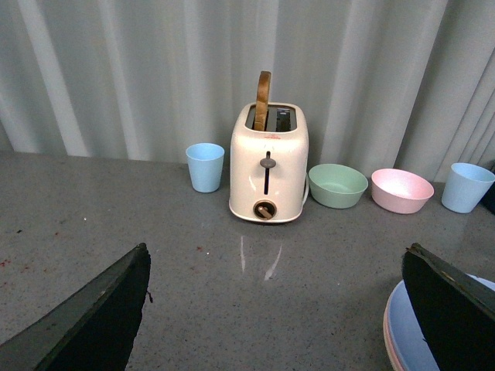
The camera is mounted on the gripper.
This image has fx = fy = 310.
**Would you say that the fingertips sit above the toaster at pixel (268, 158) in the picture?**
no

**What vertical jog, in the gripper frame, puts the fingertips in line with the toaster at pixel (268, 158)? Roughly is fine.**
5 inches down

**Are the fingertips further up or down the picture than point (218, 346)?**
up

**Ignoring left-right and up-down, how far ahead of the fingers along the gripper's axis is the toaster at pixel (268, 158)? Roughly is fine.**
13 inches

